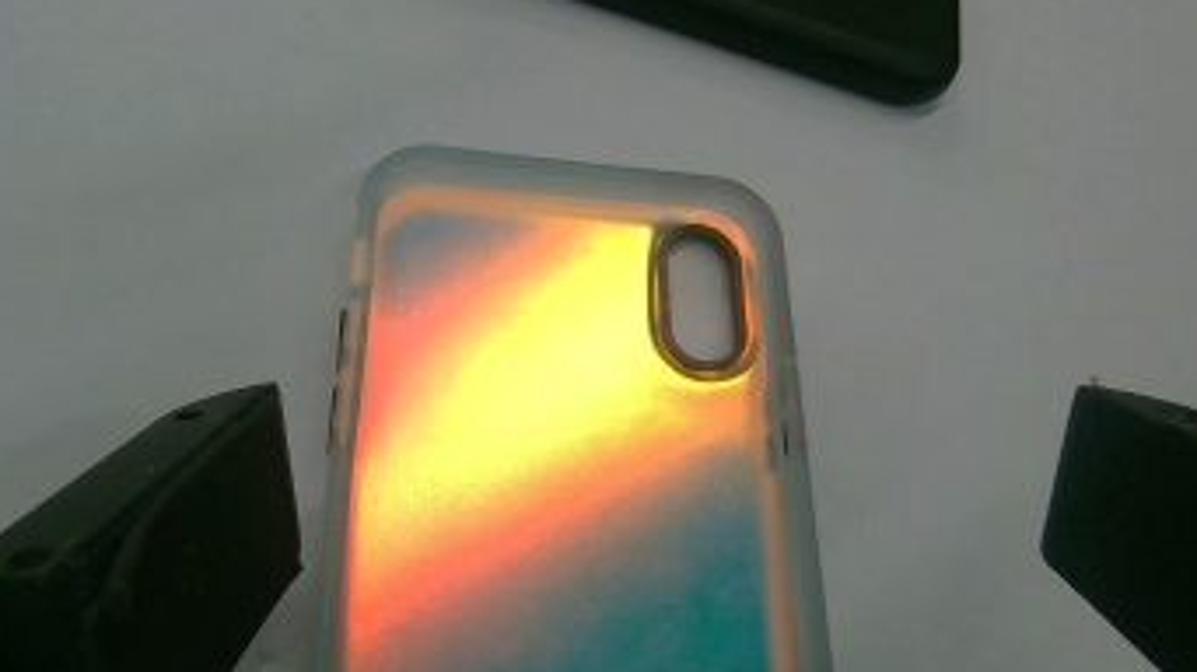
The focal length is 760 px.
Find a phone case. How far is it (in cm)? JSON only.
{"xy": [575, 642], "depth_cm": 11.5}
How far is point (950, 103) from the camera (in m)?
0.177
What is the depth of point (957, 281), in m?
0.157
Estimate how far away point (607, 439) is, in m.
0.128
